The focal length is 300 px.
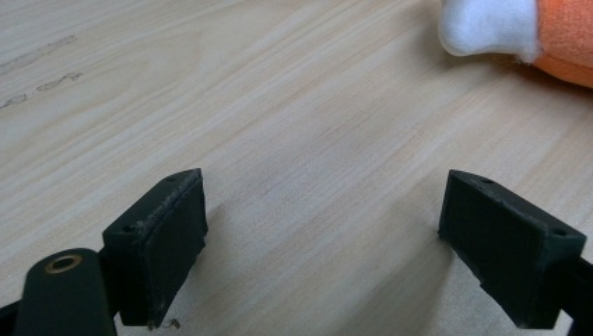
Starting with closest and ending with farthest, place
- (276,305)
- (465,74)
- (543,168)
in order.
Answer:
1. (276,305)
2. (543,168)
3. (465,74)

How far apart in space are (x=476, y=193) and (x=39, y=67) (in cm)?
18.7

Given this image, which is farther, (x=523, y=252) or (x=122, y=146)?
(x=122, y=146)

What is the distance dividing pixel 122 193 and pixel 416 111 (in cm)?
12.2

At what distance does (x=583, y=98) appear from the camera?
132 millimetres

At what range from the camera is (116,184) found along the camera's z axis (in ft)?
0.375

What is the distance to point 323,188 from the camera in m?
0.113

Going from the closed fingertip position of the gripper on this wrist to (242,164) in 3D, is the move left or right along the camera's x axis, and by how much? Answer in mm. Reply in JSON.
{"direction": "left", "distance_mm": 31}

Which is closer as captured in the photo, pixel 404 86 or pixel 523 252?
pixel 523 252

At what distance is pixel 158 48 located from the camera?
148 millimetres

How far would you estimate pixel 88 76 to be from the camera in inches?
5.50

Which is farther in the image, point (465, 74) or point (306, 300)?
point (465, 74)

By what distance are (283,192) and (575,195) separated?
108 millimetres

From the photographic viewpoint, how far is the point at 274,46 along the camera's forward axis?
148 mm

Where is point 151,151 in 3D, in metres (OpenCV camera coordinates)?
(-0.057, -0.006, 0.121)

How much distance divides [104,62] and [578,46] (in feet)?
0.656

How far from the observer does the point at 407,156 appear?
0.119 m

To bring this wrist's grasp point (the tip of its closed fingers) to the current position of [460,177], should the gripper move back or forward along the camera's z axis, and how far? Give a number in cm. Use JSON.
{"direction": "back", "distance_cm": 2.9}

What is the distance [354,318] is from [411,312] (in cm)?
1.8

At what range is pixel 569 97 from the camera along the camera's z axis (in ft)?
0.436

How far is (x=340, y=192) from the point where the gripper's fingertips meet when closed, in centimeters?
0.7

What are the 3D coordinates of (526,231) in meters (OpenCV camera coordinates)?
(0.049, 0.014, 0.063)

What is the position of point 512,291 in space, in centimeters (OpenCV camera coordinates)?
(4.9, 2.8, 6.7)

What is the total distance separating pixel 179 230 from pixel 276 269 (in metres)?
0.038

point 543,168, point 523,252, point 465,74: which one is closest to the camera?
point 523,252

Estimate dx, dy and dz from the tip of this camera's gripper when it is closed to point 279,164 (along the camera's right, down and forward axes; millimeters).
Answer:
(-17, -8, 5)

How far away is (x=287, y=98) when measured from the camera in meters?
0.133
